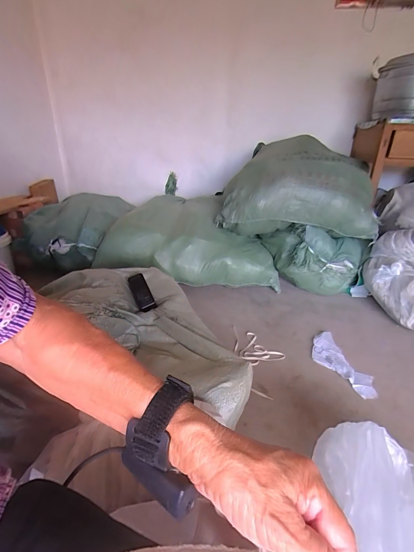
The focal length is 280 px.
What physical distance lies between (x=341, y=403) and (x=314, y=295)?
673mm

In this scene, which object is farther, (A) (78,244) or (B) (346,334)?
(A) (78,244)

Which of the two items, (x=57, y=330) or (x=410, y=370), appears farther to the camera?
(x=410, y=370)

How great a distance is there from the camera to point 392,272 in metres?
1.242

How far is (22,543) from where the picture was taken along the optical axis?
0.206 m

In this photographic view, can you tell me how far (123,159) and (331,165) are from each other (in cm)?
156.0

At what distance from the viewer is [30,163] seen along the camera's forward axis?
231.1cm

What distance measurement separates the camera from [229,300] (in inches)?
55.52

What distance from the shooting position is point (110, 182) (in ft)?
7.554

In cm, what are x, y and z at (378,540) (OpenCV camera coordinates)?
(23.0, 35.6, 38.1)

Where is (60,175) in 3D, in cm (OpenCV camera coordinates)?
(-118.7, -81.4, 229.9)

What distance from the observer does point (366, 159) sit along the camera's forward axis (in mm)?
1785

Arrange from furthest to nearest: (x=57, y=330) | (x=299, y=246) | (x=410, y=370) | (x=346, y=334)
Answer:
(x=299, y=246) → (x=346, y=334) → (x=410, y=370) → (x=57, y=330)

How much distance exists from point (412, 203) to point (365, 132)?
2.054 feet

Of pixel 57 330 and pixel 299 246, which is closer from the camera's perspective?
pixel 57 330

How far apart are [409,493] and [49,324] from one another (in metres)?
0.733

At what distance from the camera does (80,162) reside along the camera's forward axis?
7.466 ft

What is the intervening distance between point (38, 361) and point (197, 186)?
211.9 cm

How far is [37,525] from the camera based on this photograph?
0.222 meters

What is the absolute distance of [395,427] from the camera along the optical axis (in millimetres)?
772

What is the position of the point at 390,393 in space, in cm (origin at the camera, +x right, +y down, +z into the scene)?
(55.6, 35.6, 86.0)

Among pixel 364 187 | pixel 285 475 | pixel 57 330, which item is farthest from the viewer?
pixel 364 187

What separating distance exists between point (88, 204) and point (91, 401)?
5.639ft
